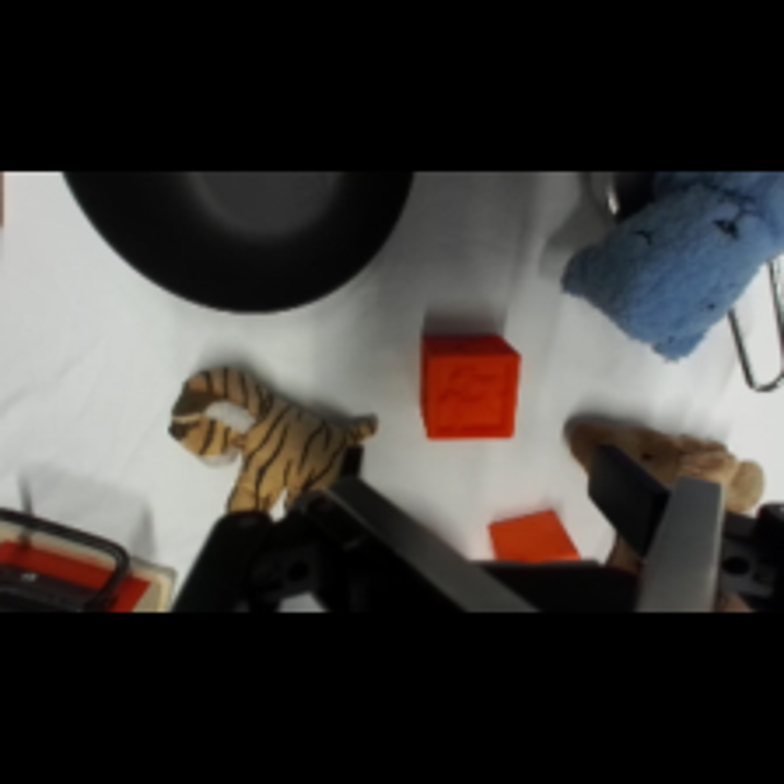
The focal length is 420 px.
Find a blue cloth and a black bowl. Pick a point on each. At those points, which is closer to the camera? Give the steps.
Blue cloth: at (677, 267), depth ≈ 20.0 cm
Black bowl: at (225, 239), depth ≈ 26.8 cm
Comparison: 20.0 < 26.8
Closer: blue cloth
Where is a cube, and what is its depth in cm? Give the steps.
Pixel: (470, 386)
Opposite edges: (425, 388), (516, 388)
Size in pixels = 516 − 425 = 91 px
True size ≈ 5.8 cm
Distance = focal length × true size ÷ size in pixels = 420 × 5.8 ÷ 91 = 26.8 cm
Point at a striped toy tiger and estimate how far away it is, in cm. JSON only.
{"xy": [218, 418], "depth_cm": 26.2}
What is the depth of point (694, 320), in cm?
21.0
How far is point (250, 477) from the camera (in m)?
0.27
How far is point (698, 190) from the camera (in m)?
0.20
